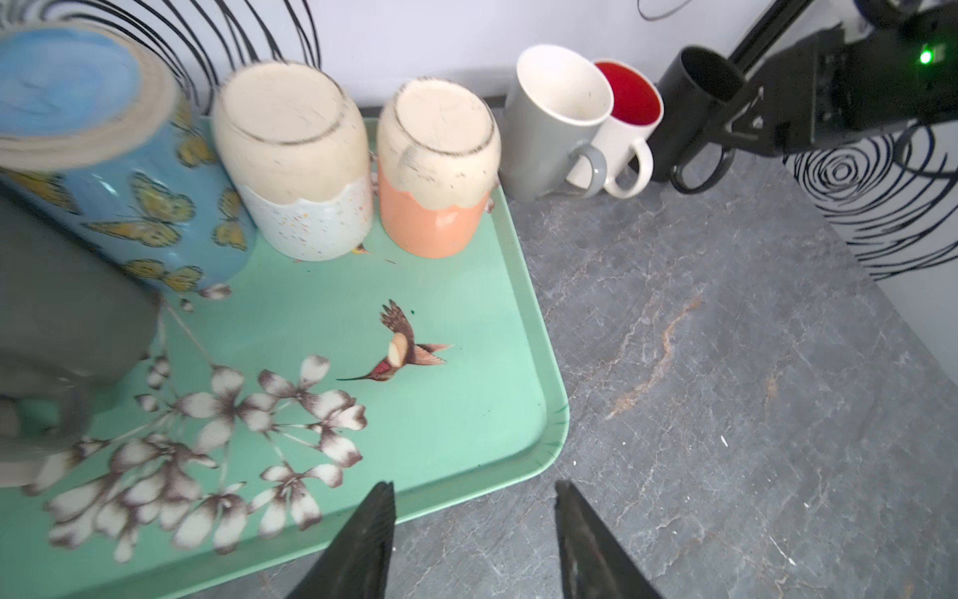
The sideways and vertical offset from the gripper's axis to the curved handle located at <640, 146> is 0.150 m to the right and 0.070 m up.
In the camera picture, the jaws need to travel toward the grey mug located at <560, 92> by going up.
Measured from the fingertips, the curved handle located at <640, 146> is 0.316 m away.
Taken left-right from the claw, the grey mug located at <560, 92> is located 0.074 m to the right.
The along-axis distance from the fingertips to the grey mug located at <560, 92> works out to 0.272 m.
